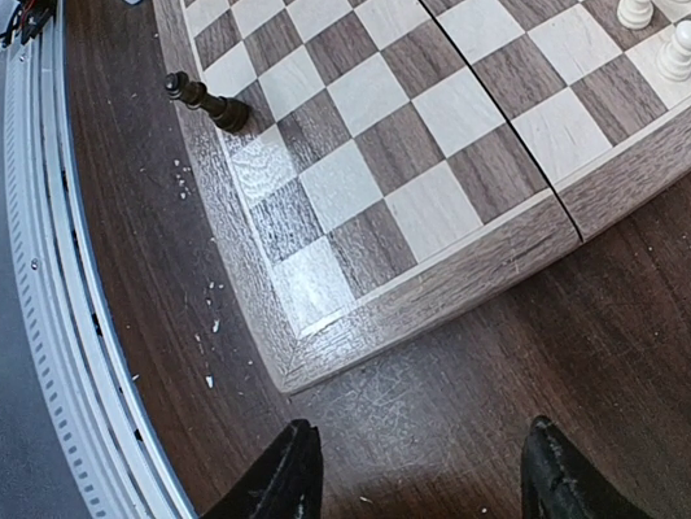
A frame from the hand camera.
end effector tip to the square checkered board located at (375,158) distance: 12 cm
